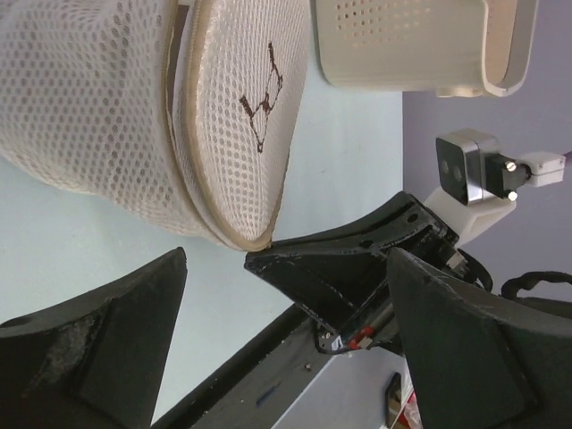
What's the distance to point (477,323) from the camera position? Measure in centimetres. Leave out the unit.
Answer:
7.6
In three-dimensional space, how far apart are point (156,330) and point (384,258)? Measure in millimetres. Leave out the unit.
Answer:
144
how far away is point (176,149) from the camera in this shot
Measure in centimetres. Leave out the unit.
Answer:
14.7
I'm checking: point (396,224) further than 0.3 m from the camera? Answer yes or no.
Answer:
No.
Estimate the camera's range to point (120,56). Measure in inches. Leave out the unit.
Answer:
5.7
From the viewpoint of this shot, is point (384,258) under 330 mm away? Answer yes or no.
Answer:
Yes.
